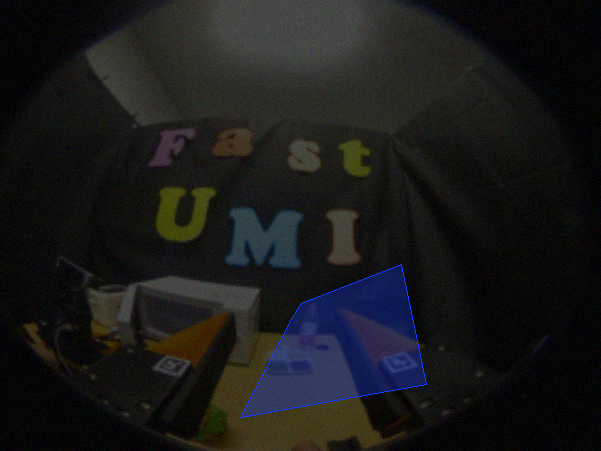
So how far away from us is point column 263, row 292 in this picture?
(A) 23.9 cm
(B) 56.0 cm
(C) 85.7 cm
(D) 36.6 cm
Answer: (C)
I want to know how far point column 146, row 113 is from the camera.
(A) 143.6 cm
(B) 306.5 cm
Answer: (A)
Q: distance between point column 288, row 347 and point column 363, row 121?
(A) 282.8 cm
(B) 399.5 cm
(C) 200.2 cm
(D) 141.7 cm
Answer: (A)
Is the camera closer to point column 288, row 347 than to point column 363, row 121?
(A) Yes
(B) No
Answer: (A)
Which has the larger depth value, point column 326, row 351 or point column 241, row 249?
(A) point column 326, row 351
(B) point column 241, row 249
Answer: (B)
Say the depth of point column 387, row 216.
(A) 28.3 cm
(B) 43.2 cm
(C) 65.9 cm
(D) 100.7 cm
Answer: (D)
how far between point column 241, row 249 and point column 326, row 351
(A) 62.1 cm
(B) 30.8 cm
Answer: (A)
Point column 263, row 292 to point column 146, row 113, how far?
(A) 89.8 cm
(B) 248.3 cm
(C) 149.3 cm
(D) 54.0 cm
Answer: (B)
